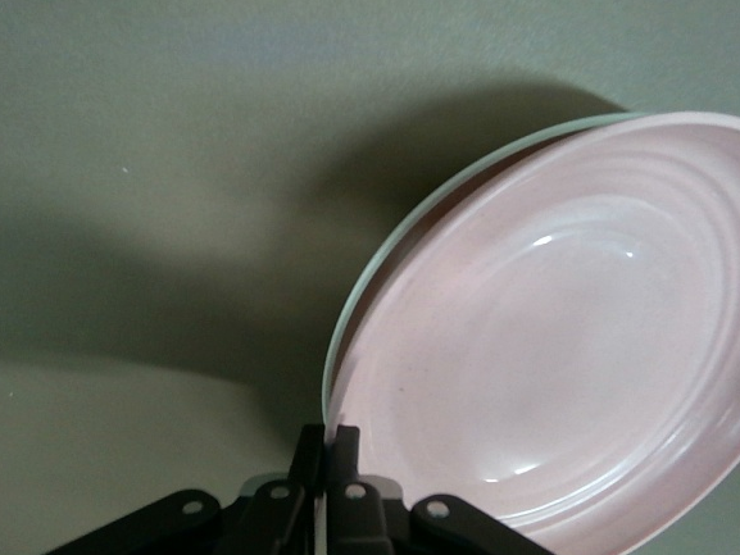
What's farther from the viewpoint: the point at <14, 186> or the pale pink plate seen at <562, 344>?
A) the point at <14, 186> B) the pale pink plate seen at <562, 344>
B)
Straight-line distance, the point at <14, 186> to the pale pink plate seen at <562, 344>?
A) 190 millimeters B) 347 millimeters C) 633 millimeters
A)
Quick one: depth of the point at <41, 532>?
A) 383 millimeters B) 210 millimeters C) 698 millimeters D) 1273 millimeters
B)
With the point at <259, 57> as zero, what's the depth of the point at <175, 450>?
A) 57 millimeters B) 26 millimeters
A)
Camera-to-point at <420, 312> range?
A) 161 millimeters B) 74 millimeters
A)
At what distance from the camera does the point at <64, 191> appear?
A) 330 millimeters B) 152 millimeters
B)
